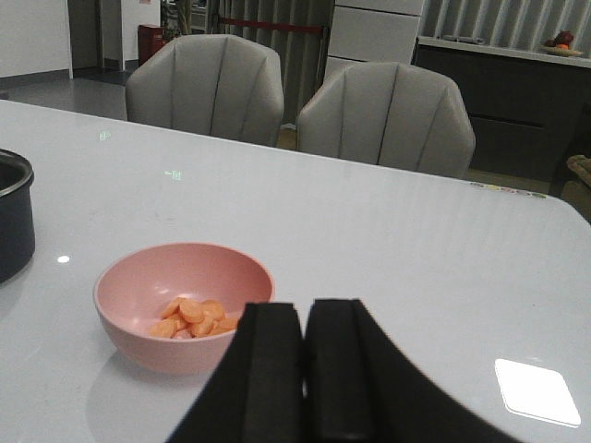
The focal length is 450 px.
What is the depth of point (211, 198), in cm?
65.4
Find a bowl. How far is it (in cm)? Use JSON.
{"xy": [140, 283], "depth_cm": 38.6}
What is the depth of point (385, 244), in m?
0.590
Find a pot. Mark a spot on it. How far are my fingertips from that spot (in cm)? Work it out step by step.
Where the fingertips would meet: pixel (304, 335), depth ≈ 11.7 cm
Pot: pixel (17, 234), depth ≈ 41.4 cm
Forward = object depth - fingertip depth = 41.4 - 11.7 = 29.7 cm
Right of the fingertips ≈ -25.2 cm
Down from the fingertips ≈ -1.0 cm
Distance = √(forward² + right² + down²) = √(29.7² + (-25.2)² + (-1.0)²) = 39.0 cm
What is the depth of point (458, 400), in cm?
35.5
